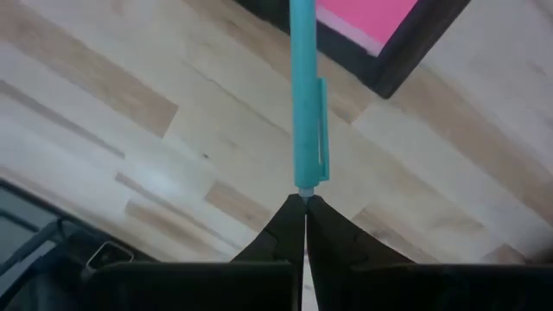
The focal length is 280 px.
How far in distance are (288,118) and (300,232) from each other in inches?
8.27

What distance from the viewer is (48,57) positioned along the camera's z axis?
0.271 metres

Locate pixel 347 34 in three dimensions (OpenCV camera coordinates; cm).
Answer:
(5.7, -9.9, 22.6)

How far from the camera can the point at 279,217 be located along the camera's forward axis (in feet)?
0.276

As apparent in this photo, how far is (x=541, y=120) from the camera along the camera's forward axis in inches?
9.82

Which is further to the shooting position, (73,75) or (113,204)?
(113,204)

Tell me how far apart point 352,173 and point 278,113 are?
0.329 ft

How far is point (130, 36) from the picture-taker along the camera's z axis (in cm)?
25.4

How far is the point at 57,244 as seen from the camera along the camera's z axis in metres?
0.360

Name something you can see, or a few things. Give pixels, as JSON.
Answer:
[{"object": "teal pen", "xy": [304, 95]}]

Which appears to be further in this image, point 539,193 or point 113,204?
point 113,204

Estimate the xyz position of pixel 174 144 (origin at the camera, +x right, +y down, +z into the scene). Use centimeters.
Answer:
(-11.2, -1.4, 30.4)

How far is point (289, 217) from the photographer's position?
8.4cm

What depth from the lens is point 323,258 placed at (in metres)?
0.076

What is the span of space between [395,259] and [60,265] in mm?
437

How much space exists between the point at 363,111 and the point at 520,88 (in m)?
0.132

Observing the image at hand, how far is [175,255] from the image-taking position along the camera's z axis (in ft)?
1.286

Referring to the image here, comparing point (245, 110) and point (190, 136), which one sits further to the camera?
point (190, 136)
